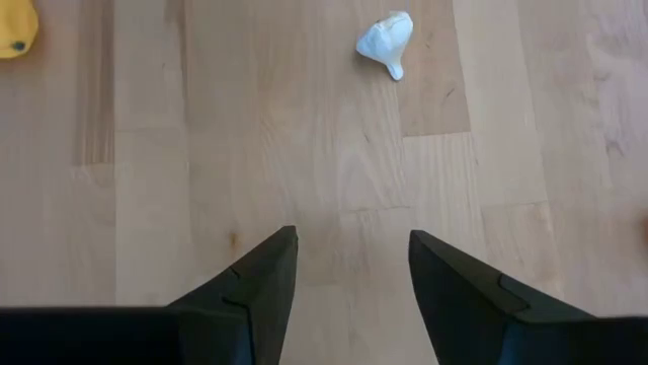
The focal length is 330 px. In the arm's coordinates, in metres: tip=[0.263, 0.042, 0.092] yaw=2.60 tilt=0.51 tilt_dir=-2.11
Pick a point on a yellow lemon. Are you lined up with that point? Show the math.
Yellow lemon: pixel (18, 16)
Going straight down, the gripper lands at: (344, 237)
Gap right in the picture ≈ -0.194 m
Gap up in the picture ≈ 0.130 m
Picture right, in the arm's axes = (cos(yaw), sin(yaw)) = (cos(2.60), sin(2.60)) = (-0.857, 0.516)
Picture up, in the arm's axes = (-sin(yaw), cos(yaw)) = (-0.516, -0.857)
Move = gap right × picture right + gap up × picture up = -0.194 × (-0.857, 0.516) + 0.130 × (-0.516, -0.857) = (0.099, -0.212) m
Target = tip + move = (0.263, 0.042) + (0.099, -0.212) = (0.362, -0.170) m
Distance to move = √(0.099² + (-0.212)²) = 0.234 m
Lined up (within 0.02 m)? 0.234 ≥ 0.02, so no
